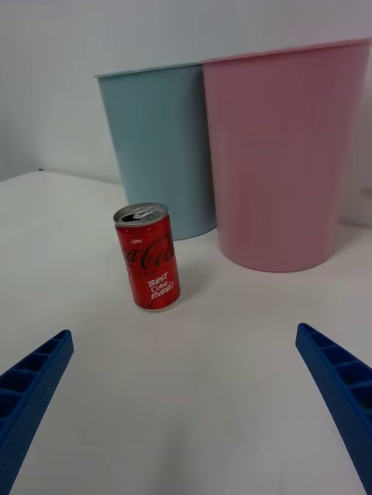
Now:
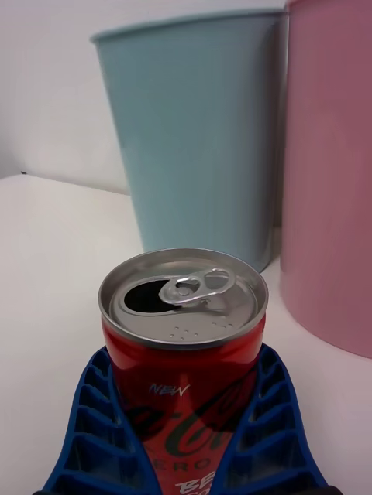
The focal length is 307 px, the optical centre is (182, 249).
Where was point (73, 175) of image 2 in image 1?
[82, 171]
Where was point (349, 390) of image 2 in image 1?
[244, 287]
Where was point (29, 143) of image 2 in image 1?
[47, 145]
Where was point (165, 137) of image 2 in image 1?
[139, 137]
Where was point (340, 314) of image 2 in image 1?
[243, 245]
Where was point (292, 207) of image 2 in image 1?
[215, 180]
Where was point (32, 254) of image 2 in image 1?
[51, 224]
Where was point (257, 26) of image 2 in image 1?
[190, 74]
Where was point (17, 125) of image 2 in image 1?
[37, 130]
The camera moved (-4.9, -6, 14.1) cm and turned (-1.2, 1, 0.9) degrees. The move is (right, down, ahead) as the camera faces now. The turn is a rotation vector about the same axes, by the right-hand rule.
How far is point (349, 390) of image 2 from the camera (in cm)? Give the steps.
Same point in image 1: (244, 287)
Lens distortion: small
Without the rotation = (244, 287) rotated by (1.2, -1, -0.9) degrees = (239, 279)
Shift in y = 279 - 390 = -111 px
Pixels from centre = 279 - 249 = 30 px
Depth = (focal length · move down - pixels from centre · move ahead) / shift = (307 · (-6) - 30 · 14.1) / (-111) = (-1842 - 423) / (-111) = -2265 / (-111) = 20.4 cm
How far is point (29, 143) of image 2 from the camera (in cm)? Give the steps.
Same point in image 1: (47, 145)
Lens distortion: small
Without the rotation = (47, 145) rotated by (1.2, -1, -0.9) degrees = (38, 139)
Shift in x = 38 - 29 = 9 px, too small to triangulate
Depth by eye ≈ 67.4 cm
